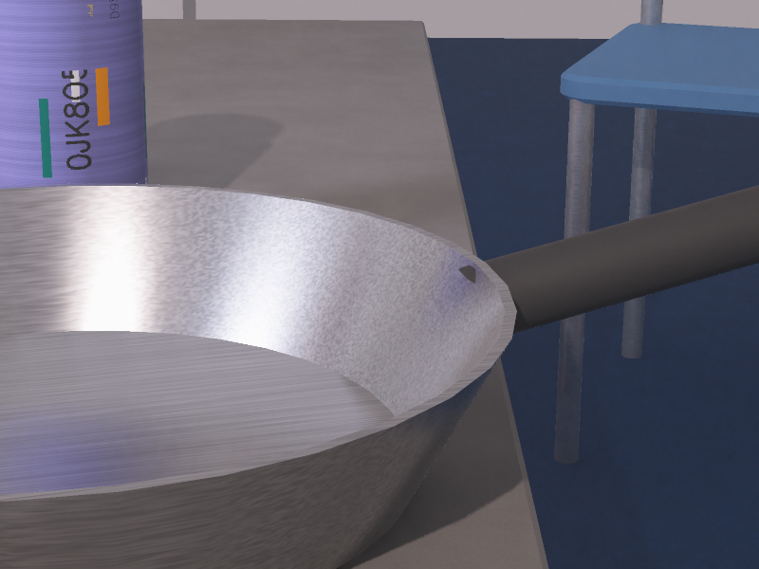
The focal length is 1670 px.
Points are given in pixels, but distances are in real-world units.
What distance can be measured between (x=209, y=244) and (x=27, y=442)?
0.360 feet

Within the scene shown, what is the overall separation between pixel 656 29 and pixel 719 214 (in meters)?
1.704

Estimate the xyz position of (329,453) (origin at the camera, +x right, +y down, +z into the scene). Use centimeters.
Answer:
(-1.0, 3.4, 33.9)

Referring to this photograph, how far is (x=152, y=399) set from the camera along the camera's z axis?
0.471 metres

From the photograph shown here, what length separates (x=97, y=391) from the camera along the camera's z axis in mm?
477

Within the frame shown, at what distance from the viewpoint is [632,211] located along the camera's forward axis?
2.243 meters

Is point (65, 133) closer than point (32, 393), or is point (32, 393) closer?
point (32, 393)

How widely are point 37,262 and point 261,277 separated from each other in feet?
0.237

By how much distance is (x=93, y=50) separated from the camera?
575mm

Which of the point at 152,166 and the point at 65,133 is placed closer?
the point at 65,133

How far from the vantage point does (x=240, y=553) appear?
13.70 inches

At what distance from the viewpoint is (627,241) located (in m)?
0.463

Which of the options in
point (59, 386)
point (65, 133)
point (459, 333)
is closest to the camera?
point (459, 333)

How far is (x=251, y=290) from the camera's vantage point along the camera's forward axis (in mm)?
520

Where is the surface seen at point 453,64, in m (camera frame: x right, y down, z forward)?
(0.196, -0.587, 4.438)

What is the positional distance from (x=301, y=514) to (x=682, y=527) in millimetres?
1507

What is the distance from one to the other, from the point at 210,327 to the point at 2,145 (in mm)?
119

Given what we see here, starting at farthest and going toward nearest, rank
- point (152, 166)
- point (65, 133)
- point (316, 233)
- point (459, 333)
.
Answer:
point (152, 166)
point (65, 133)
point (316, 233)
point (459, 333)

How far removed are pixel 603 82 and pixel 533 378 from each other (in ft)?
1.773

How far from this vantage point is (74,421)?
0.456m

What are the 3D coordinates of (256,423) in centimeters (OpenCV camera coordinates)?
(-3.4, 3.8, 45.5)

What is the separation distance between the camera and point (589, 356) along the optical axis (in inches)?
90.90
